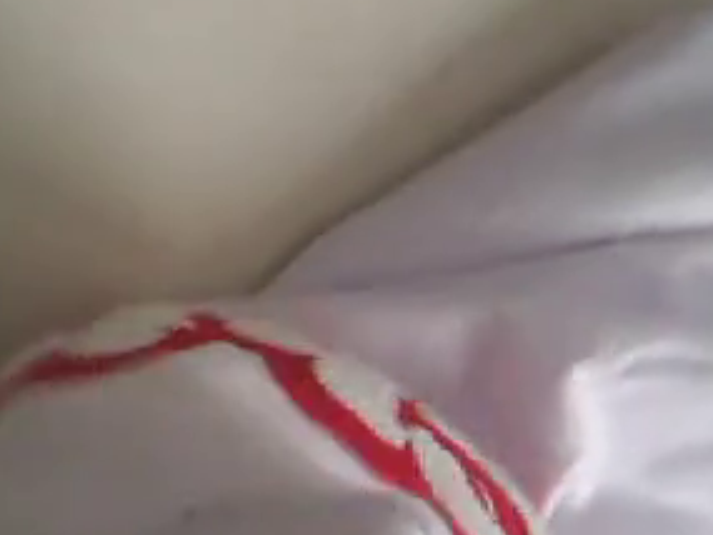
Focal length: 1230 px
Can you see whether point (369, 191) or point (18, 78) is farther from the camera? point (369, 191)
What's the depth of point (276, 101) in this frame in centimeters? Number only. 33.7
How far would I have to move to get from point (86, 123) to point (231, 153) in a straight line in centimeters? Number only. 4.0
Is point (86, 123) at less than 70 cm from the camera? Yes.
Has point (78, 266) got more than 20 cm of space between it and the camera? Yes.
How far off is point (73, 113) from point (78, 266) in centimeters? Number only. 3.8
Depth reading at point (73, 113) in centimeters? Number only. 30.8
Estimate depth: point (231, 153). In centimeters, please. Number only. 33.0
